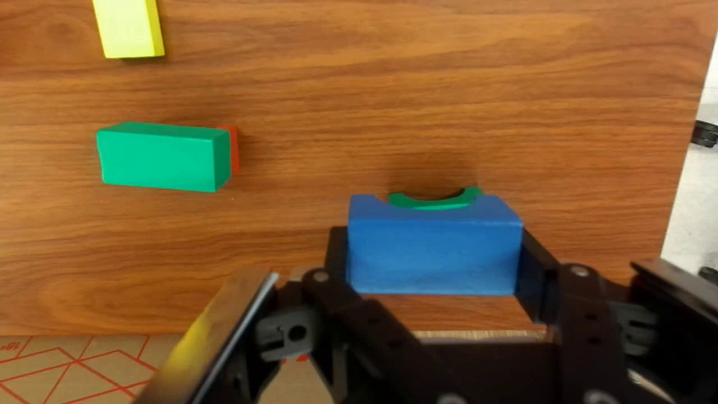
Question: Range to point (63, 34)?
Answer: Maybe 25.0 cm.

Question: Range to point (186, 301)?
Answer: Maybe 32.6 cm.

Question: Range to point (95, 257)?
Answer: Maybe 31.2 cm.

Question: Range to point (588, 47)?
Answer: Maybe 24.9 cm.

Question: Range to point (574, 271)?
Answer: Maybe 12.3 cm.

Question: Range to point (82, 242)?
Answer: Maybe 30.7 cm.

